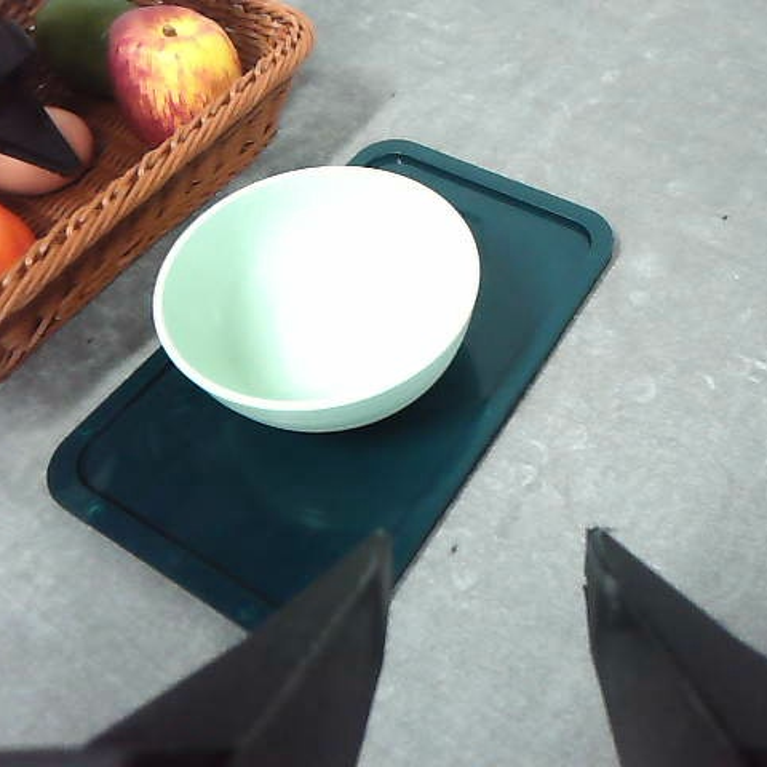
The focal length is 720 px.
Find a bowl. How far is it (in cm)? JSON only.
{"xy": [315, 294], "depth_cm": 35.0}
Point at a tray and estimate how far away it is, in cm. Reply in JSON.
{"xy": [504, 306], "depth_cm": 36.7}
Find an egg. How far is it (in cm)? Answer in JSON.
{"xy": [21, 176], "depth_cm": 38.0}
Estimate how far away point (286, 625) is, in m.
0.091
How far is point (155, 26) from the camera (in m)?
0.370
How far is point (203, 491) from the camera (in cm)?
31.3
